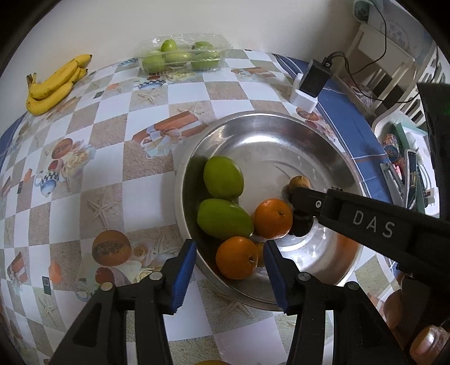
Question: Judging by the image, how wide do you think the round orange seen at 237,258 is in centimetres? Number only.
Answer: 3.5

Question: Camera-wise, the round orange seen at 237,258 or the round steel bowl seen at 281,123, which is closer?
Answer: round orange

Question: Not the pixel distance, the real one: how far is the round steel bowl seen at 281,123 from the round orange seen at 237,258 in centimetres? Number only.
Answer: 18.5

